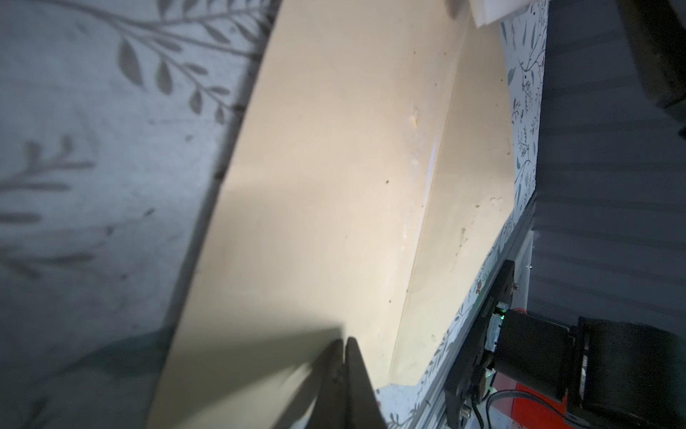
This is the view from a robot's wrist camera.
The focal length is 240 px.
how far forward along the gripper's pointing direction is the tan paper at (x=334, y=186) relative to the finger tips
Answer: 0.5 inches
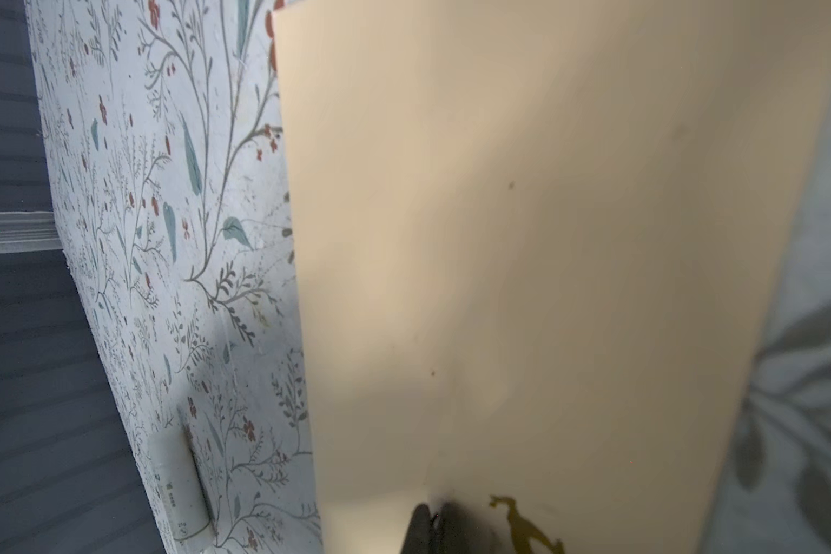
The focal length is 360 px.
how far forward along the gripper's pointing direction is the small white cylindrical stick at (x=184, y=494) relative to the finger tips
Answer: 5.3 inches
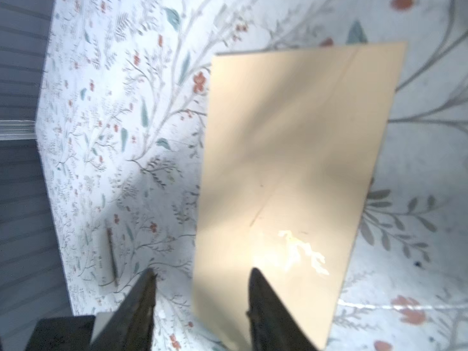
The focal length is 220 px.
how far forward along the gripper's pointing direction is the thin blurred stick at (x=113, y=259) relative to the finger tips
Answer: 7.2 inches
